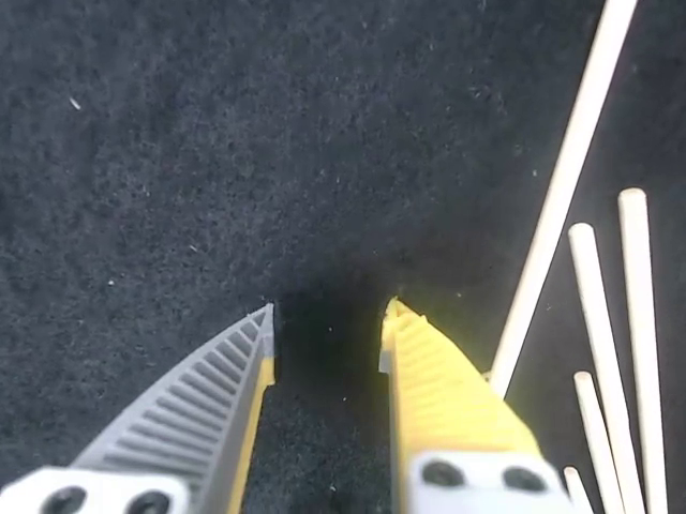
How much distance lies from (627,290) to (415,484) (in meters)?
0.092

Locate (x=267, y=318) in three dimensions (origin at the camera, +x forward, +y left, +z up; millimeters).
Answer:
(118, 15, -16)

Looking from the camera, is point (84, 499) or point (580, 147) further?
point (580, 147)

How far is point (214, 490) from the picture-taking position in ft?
0.253

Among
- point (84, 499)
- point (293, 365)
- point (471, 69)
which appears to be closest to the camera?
point (84, 499)

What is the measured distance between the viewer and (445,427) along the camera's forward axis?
0.084 m

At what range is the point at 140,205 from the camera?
0.120 m

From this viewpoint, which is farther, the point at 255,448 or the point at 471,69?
the point at 255,448

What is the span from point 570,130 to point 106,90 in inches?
4.31

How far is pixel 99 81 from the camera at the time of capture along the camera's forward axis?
11.2 cm

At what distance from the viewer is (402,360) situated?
102 mm

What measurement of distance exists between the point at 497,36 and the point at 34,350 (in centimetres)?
14.1

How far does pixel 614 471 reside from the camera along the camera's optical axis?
0.149 metres

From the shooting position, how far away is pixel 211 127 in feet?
0.379

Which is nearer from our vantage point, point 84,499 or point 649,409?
point 84,499

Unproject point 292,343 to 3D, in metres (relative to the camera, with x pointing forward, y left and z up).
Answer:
(0.133, 0.011, -0.025)

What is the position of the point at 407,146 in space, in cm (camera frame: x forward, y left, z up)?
(11.9, -1.9, 2.5)

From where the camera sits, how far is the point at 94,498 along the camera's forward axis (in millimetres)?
68

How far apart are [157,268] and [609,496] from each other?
152 mm

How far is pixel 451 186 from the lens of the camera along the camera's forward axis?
0.122 m

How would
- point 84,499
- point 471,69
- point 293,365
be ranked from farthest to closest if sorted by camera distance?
point 293,365, point 471,69, point 84,499

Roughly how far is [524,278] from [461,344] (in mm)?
25

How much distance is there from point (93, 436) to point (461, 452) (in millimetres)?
110
